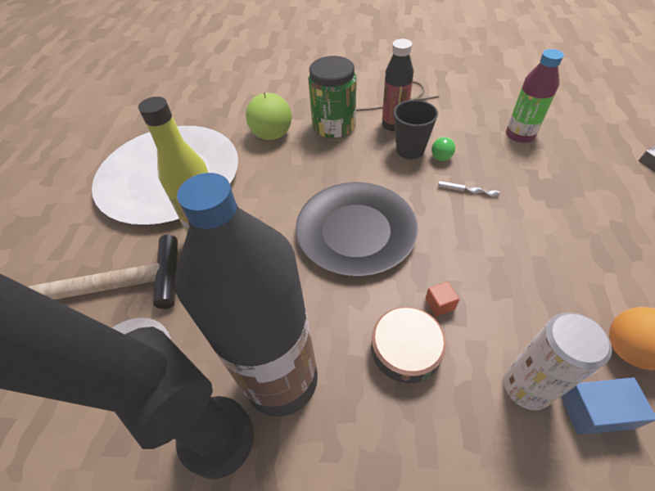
1. How far off is the box at (607, 406) from whoever took this picture?
399 mm
2. How far off is the plate at (356, 228) from whoever took this picture?
601 mm
3. How far off is the jar at (332, 96) from whoever took this picture?
666 mm
4. How far off is the ball at (443, 148) from whoever took this picture?
659 mm
5. How far off is the spot at (251, 218) from whoever took this picture?
259 mm
6. How far off is the spot at (227, 469) from whoever took this picture?
392 mm
